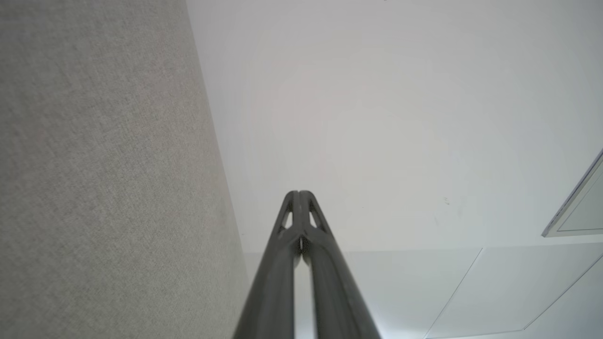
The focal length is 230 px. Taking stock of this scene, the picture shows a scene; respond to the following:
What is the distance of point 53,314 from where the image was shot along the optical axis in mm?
132

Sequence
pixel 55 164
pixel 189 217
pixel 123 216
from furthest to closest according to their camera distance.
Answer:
1. pixel 189 217
2. pixel 123 216
3. pixel 55 164

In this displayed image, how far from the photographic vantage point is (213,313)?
0.360 meters

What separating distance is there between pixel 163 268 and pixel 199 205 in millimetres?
97

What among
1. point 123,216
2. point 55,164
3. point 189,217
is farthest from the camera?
point 189,217

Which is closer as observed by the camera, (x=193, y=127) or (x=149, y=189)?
(x=149, y=189)

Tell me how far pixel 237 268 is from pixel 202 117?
345mm

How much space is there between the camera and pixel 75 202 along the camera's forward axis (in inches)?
5.81

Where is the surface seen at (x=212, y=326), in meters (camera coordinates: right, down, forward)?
(-0.137, 0.254, 0.354)

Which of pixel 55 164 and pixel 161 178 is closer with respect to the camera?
pixel 55 164

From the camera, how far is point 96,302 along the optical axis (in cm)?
16.0

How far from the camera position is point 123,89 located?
19.0 centimetres

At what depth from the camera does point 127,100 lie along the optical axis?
0.194 m

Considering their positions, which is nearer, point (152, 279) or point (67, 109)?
point (67, 109)

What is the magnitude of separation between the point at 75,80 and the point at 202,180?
20.2 cm

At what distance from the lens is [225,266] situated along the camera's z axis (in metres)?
0.423

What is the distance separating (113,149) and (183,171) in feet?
0.344

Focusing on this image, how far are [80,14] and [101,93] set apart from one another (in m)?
0.054

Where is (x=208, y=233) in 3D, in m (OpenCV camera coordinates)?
(-0.139, 0.106, 0.347)

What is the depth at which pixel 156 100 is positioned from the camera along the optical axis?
9.18 inches

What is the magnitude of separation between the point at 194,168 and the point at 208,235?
10.7cm

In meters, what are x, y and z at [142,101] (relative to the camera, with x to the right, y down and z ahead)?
(-0.147, -0.057, 0.214)

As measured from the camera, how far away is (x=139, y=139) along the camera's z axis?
0.208 meters
